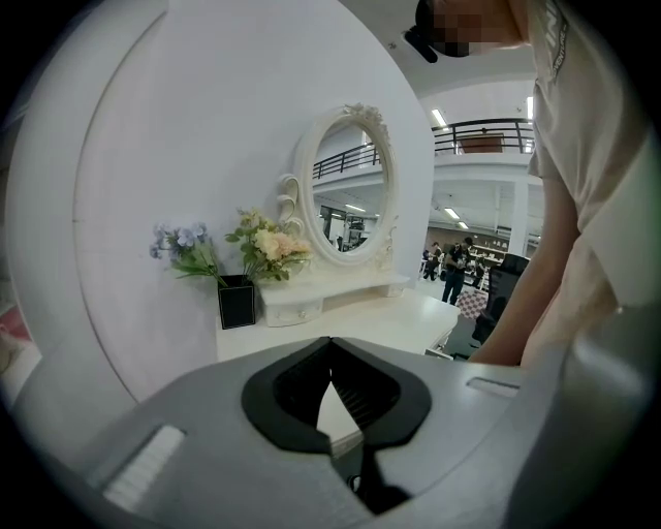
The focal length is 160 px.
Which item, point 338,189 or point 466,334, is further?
point 466,334

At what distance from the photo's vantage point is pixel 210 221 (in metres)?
0.370

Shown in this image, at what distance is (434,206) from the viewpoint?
13.162 ft

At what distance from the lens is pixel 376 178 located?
738 mm

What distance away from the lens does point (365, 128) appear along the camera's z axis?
1.910 ft

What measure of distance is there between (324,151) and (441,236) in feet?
18.414

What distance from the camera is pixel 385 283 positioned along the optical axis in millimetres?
668

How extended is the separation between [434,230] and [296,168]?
588.1 cm

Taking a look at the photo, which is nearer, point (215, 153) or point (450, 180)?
point (215, 153)

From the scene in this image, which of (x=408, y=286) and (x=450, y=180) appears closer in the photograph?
(x=408, y=286)

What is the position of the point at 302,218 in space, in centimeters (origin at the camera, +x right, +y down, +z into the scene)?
(-9.6, -13.9, 49.4)

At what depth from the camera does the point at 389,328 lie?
479mm

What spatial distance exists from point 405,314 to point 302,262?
460mm

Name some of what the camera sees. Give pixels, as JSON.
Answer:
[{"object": "oval mirror", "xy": [351, 186]}]

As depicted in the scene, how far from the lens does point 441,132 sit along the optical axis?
2405 mm

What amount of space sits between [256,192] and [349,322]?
50.5 cm

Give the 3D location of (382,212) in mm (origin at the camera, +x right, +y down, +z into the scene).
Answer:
(274, -261, 791)

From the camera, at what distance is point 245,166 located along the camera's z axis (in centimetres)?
38.6
